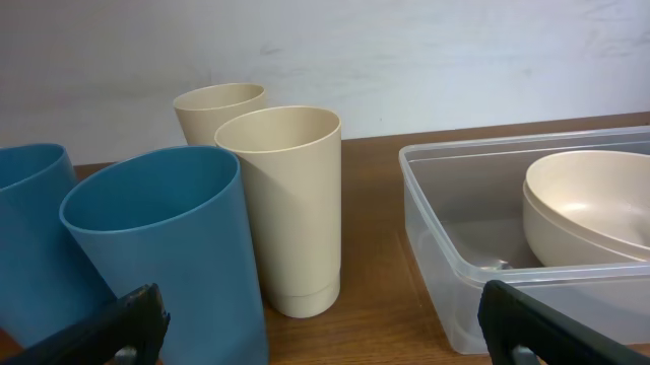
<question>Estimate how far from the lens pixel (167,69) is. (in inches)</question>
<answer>22.3 in</answer>
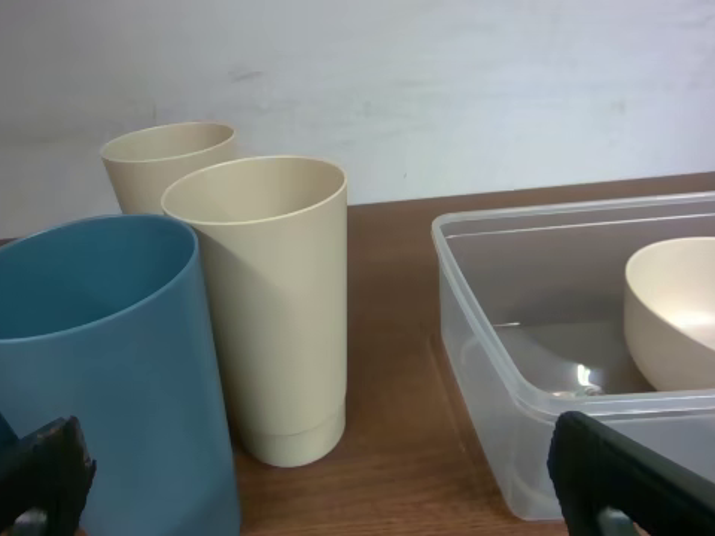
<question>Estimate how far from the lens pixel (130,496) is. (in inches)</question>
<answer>7.4 in</answer>
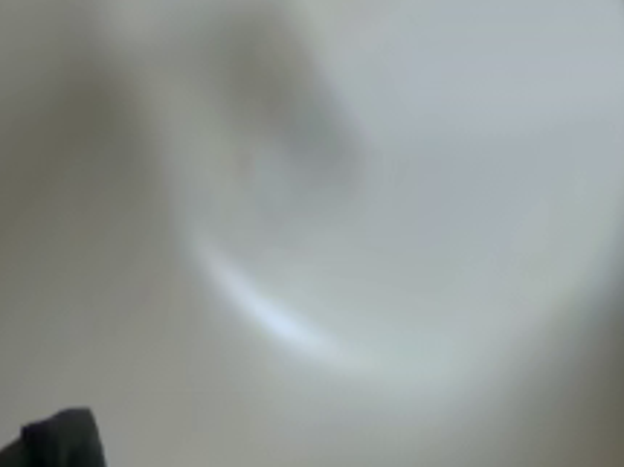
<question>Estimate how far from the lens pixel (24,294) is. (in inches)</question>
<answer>6.4 in</answer>
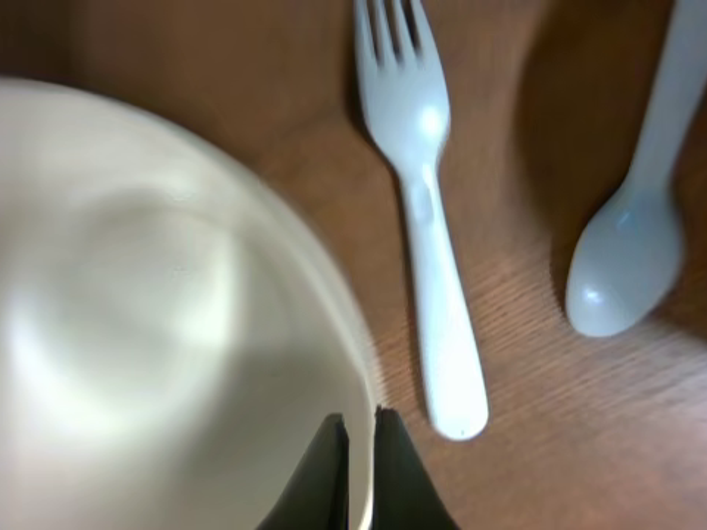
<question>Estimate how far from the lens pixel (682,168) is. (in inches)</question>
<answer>6.1 in</answer>
